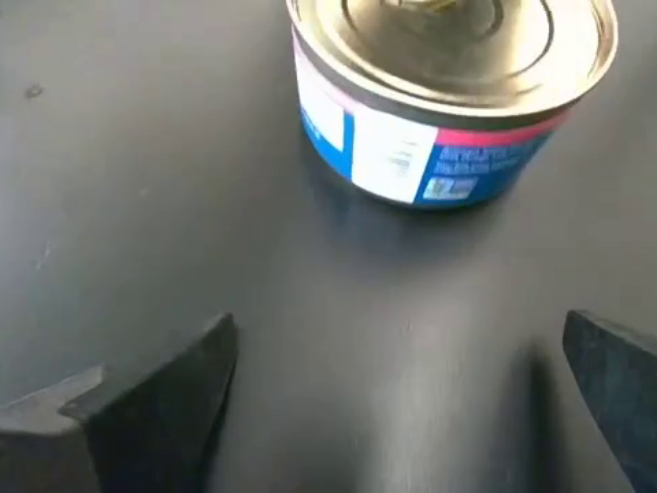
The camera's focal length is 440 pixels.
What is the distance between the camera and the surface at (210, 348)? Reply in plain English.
Measured from the camera, the surface at (210, 348) is 93 mm away.

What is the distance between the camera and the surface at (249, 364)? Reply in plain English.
Measured from the camera, the surface at (249, 364) is 112 mm away.

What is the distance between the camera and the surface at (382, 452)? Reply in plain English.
Measured from the camera, the surface at (382, 452) is 103 mm away.

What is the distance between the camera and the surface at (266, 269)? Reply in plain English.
Measured from the camera, the surface at (266, 269) is 124 mm away.

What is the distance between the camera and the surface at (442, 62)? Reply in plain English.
Measured from the camera, the surface at (442, 62) is 99 mm away.

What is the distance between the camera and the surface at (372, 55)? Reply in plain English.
Measured from the camera, the surface at (372, 55) is 99 mm away.

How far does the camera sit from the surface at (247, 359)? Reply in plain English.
Relative to the camera, the surface at (247, 359) sits at a depth of 113 mm.

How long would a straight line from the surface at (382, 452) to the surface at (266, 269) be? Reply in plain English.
A straight line from the surface at (382, 452) to the surface at (266, 269) would be 56 mm long.

